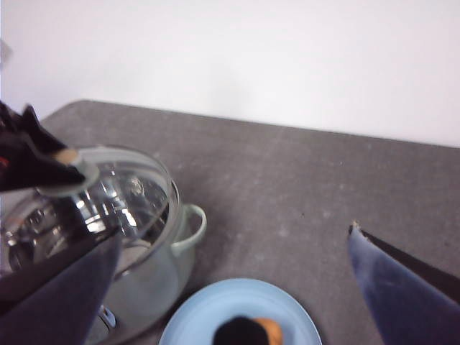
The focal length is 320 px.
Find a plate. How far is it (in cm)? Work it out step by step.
Pixel: (224, 300)
Endpoints: (176, 311), (305, 311)
Span in pixels = 305 - 176 = 129 px
Actual span ≈ 17.0 cm
Depth = focal length * actual span / span in pixels = 320 * 17.0 / 129 = 42.2 cm
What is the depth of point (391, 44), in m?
0.623
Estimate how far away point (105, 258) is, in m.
0.107
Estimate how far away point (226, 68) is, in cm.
78.5
